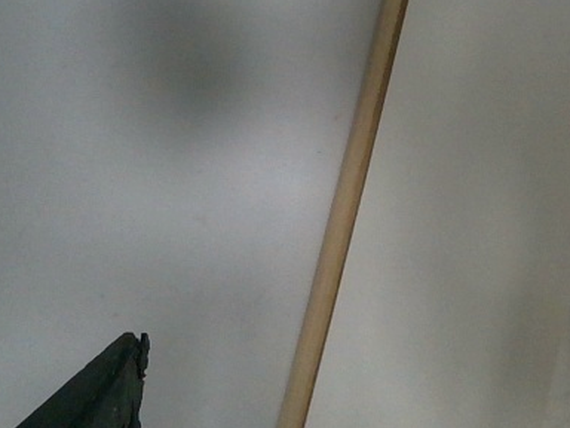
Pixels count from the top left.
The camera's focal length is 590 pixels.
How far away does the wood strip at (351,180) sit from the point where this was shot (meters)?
0.230 m.

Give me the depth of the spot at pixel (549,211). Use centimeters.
15.1 cm.

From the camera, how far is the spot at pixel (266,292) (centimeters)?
22.9 cm.

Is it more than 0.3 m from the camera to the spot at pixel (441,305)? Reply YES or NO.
NO.

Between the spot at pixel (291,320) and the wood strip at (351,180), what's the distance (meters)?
0.060 m.

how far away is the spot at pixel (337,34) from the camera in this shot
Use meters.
0.230 m.

